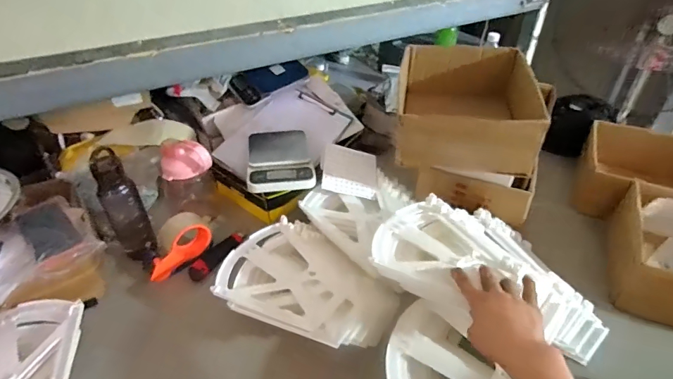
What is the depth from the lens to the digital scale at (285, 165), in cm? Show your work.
Edge pixels: (246, 172), (315, 172)
Real size parallel to the image plane ≈ 15.8 cm
Size in the image = 315 - 246 = 69 px
Focal length ≈ 400 px
Depth = focal length × real size / size in the image = 400 × 15.8 / 69 = 91.6 cm
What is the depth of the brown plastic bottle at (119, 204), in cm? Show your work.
Edge pixels: (98, 147), (146, 262)
Real size parallel to the image plane ≈ 24.0 cm
Size in the image = √((146 - 98)² + (262 - 147)²) = 125 px
Depth = focal length × real size / size in the image = 400 × 24.0 / 125 = 76.8 cm
